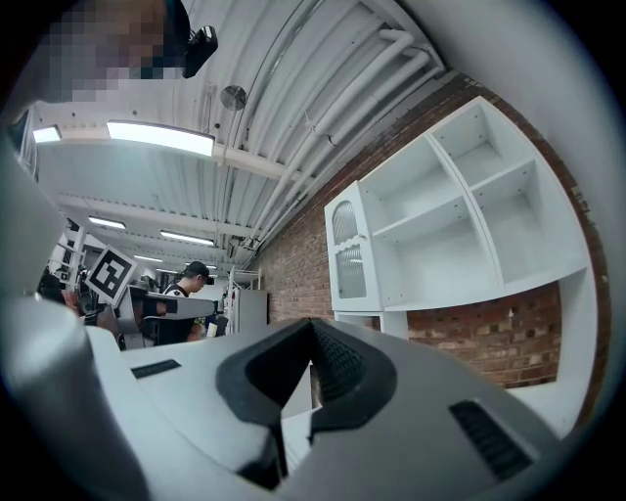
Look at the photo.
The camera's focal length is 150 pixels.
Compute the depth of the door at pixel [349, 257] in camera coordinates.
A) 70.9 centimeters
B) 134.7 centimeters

A

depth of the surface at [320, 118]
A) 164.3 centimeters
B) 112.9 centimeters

B

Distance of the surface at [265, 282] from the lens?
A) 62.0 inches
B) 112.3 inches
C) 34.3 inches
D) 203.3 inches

B

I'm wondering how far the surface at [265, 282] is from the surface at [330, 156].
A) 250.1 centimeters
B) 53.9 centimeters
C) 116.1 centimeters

A

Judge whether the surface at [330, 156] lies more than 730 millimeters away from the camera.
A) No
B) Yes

B

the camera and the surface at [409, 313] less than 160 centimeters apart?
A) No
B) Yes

B

